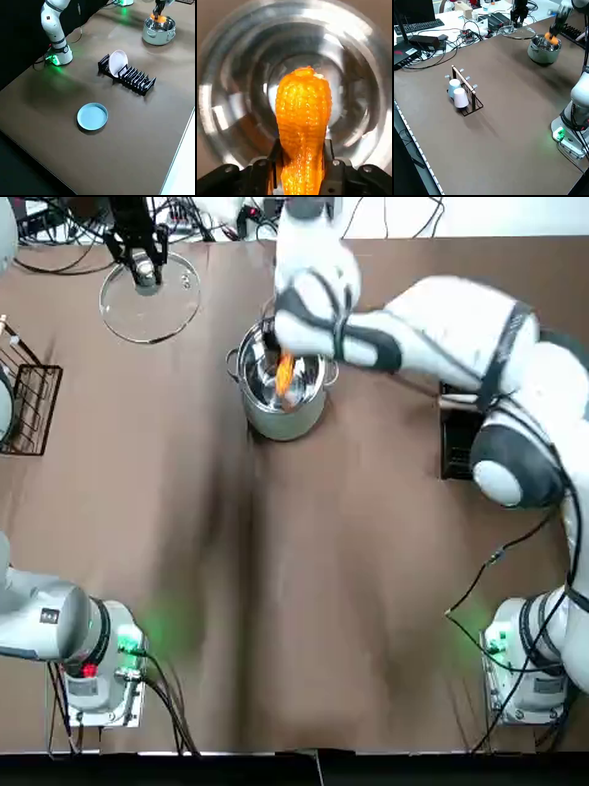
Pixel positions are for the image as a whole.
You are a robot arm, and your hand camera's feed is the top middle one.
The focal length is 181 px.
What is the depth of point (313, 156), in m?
0.132
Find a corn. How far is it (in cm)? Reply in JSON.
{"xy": [302, 107], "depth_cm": 12.6}
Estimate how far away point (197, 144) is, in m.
0.345
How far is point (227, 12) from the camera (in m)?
0.309
